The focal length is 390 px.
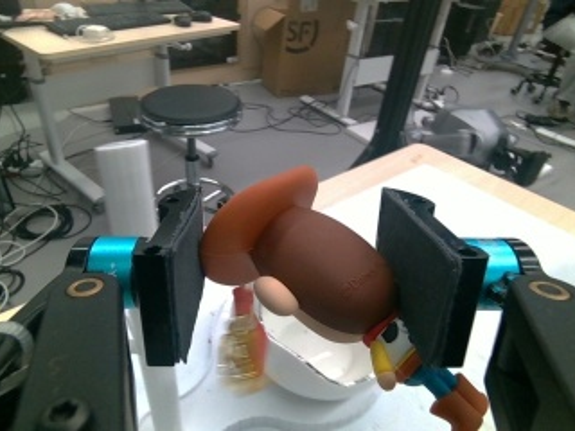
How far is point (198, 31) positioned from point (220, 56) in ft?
4.37

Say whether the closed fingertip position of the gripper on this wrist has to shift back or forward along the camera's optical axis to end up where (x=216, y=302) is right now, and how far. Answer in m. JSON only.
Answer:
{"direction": "forward", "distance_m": 0.294}

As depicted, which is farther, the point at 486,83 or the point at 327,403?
the point at 486,83

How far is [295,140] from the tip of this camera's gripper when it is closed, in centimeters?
209.1

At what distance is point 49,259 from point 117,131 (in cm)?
94.0

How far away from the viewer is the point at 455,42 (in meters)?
3.67

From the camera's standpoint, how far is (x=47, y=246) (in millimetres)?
1294

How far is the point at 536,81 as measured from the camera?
10.992 feet

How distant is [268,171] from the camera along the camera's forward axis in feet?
6.15

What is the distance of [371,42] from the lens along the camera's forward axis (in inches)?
88.32

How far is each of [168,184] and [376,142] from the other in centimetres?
88.1

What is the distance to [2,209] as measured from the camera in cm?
134.2

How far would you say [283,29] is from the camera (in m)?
2.39

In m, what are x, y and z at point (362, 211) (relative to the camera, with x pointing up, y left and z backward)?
(0.007, -0.108, -0.585)

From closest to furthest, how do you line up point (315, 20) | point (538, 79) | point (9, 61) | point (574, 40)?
point (9, 61) → point (315, 20) → point (574, 40) → point (538, 79)

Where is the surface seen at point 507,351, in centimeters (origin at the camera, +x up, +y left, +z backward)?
(-2.5, -4.0, -7.4)

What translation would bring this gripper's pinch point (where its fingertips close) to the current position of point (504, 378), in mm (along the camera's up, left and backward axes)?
(-23, -39, 39)

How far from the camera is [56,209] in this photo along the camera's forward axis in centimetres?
142.2

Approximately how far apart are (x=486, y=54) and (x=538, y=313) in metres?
4.41

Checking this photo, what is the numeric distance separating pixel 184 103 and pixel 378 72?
60.12 inches

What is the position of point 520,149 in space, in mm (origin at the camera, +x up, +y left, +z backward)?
(303, -1070, -1880)

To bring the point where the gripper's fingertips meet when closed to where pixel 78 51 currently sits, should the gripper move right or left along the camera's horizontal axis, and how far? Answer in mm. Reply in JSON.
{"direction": "left", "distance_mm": 610}

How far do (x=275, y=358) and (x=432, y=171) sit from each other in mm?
535

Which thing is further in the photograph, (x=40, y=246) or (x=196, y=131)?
(x=40, y=246)

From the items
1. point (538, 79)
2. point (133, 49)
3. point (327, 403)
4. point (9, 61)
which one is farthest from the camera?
point (538, 79)

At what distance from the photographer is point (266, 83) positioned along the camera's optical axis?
2.74 m

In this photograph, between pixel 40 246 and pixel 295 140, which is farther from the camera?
pixel 295 140
